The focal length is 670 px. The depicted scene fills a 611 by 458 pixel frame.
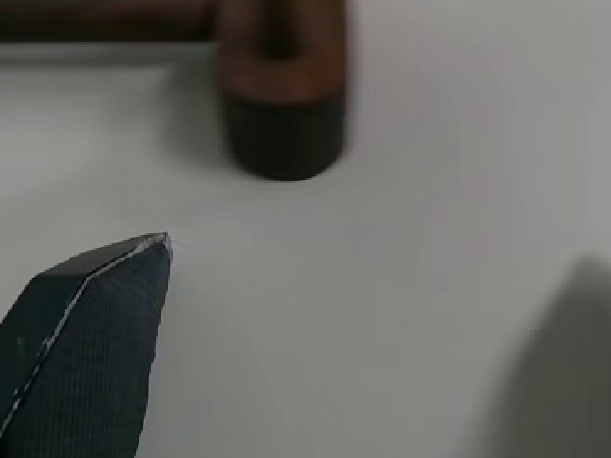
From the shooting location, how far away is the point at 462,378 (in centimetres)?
10.0

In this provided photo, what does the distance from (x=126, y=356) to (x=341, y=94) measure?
0.053 meters

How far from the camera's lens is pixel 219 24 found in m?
0.114

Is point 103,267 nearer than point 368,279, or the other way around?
point 103,267

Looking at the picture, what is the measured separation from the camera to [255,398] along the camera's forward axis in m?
0.098

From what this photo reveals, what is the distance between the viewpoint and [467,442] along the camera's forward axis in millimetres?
95

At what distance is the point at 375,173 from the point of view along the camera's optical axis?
118 millimetres

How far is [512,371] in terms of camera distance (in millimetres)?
100

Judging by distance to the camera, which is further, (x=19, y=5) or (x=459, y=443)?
(x=19, y=5)

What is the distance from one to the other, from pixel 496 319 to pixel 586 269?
0.018 m

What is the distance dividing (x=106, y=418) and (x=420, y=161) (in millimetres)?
69

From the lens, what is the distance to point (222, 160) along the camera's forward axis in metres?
0.120

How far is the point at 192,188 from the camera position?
117 millimetres

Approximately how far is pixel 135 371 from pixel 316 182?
0.152 feet

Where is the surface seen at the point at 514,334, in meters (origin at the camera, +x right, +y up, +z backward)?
(0.033, -0.017, -0.103)

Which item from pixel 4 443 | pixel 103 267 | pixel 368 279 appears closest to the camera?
pixel 4 443

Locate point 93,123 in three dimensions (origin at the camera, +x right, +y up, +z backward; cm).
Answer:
(-4.0, 2.0, -12.6)

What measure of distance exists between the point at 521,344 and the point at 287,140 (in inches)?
1.95

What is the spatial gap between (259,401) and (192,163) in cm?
4.5

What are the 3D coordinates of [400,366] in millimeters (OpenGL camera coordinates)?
(14, -21, -101)

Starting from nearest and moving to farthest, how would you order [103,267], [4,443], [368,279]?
[4,443]
[103,267]
[368,279]

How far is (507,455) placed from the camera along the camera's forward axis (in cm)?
9.3
